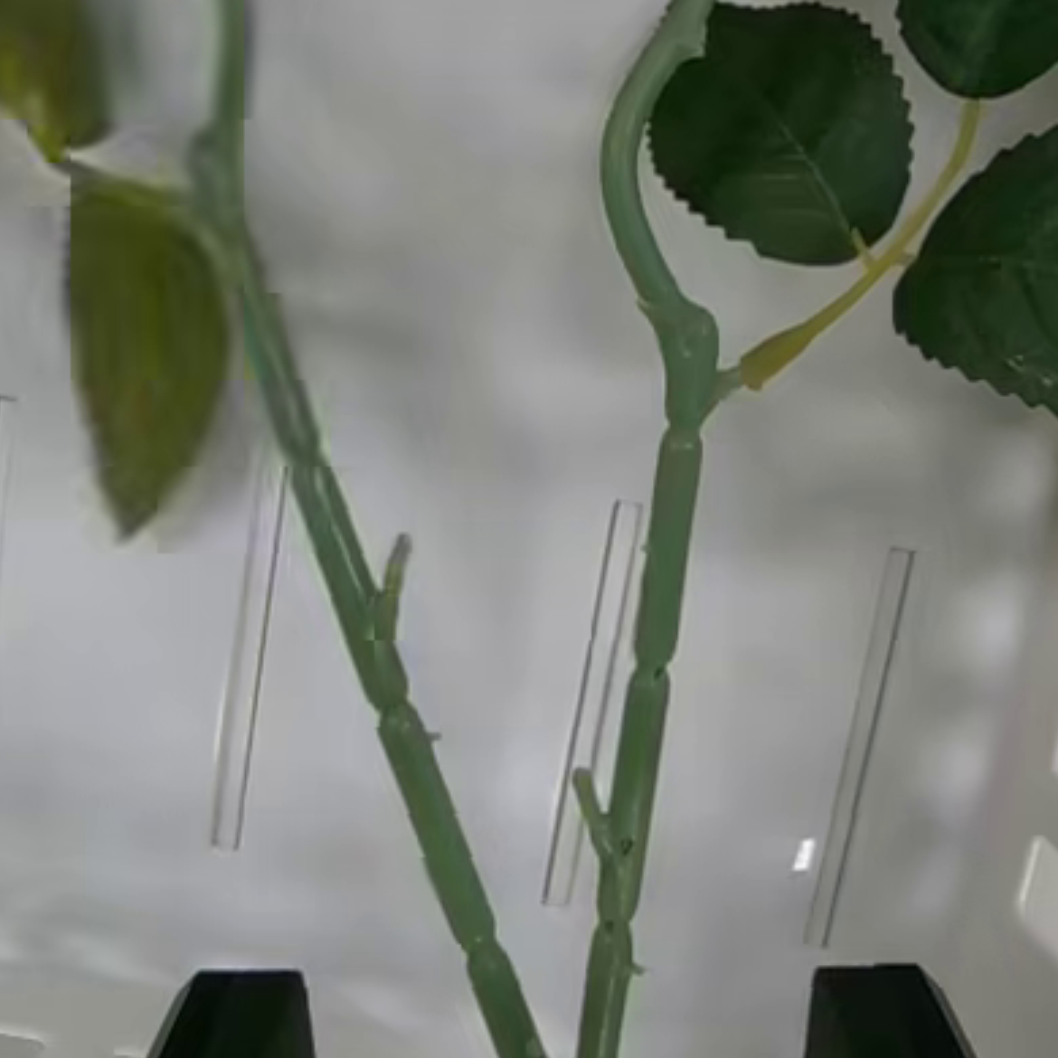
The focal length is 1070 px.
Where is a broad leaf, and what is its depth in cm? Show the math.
Position in the image: (804, 131)
Opposite edges: (692, 63), (903, 196)
Size in the image = sqrt((903 - 692)**2 + (196 - 63)**2) = 249 px
Physical size ~ 3.4 cm
Distance from the camera = focal length * physical size / size in the image = 1070 * 3.4 / 249 = 14.6 cm
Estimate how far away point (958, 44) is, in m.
0.137
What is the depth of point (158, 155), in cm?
17.5
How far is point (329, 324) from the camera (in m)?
0.178
